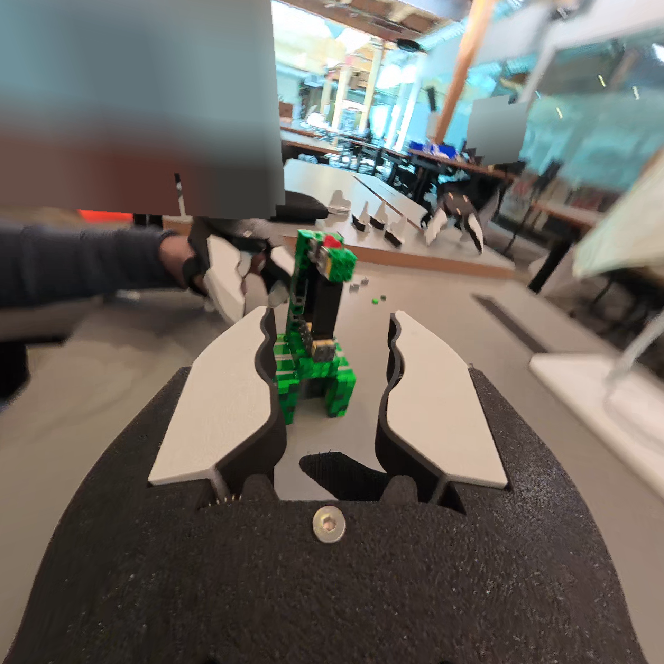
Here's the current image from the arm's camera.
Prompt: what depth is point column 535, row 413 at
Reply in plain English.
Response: Estimated at 0.309 metres.

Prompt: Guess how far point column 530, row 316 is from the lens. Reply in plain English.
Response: 0.518 metres from the camera.

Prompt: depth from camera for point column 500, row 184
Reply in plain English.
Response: It's 2.865 metres away.

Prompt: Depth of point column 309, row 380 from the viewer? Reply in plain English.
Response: The depth is 0.246 metres.

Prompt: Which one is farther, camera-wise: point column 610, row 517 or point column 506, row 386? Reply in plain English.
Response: Point column 506, row 386 is deeper.

